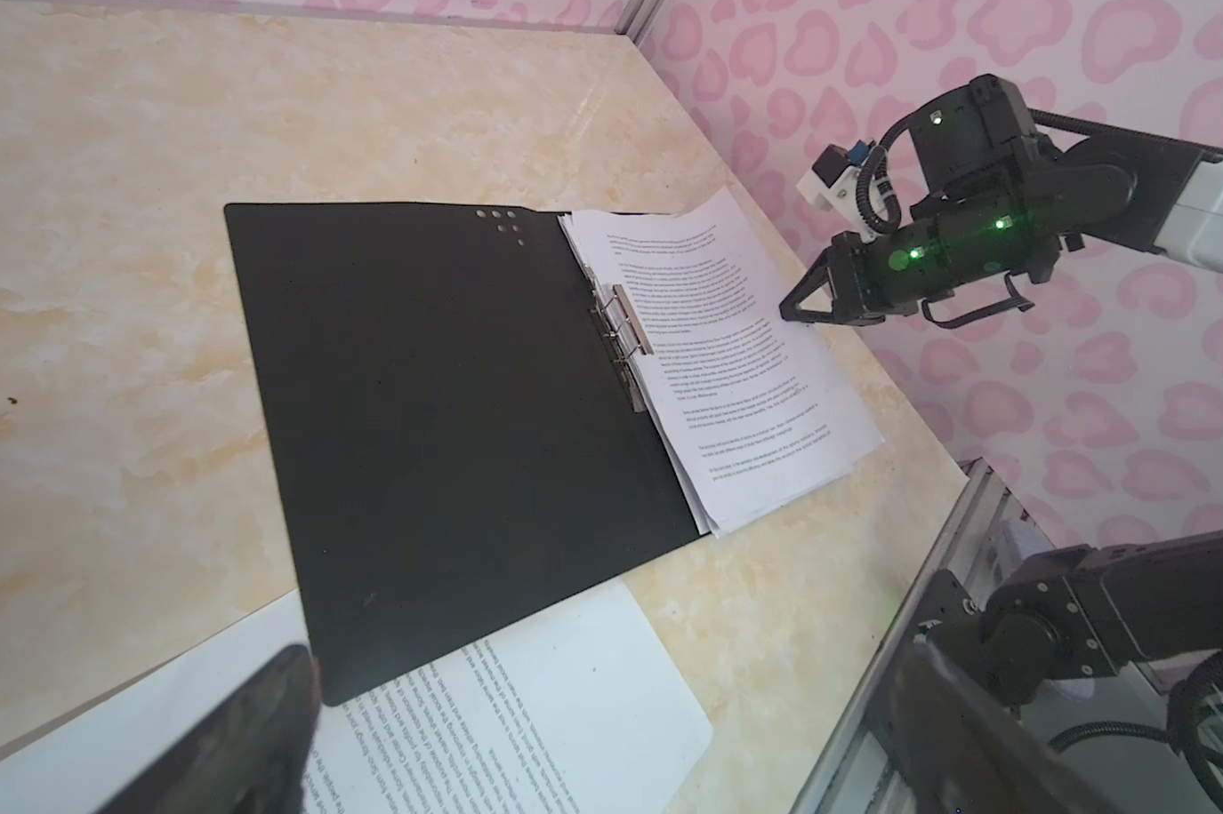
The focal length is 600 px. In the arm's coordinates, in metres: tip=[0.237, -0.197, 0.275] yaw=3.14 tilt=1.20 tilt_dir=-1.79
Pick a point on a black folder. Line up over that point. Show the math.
Black folder: at (471, 461)
Spot straight below the gripper: (319, 797)
Error right in the picture ~ 0.049 m
Error up in the picture ~ 0.171 m
Picture right, in the arm's axes = (cos(yaw), sin(yaw)) = (cos(3.14), sin(3.14)) = (-1.000, 0.002)
Picture up, in the arm's axes = (-sin(yaw), cos(yaw)) = (-0.002, -1.000)
Move = error right * picture right + error up * picture up = 0.049 * (-1.000, 0.002) + 0.171 * (-0.002, -1.000) = (-0.049, -0.171) m
Goal = tip + move = (0.237, -0.197) + (-0.049, -0.171) = (0.188, -0.368) m
Length of the move = sqrt((-0.049)**2 + (-0.171)**2) = 0.178 m
Already lined up (within 0.02 m)? 0.178 >= 0.02, so no
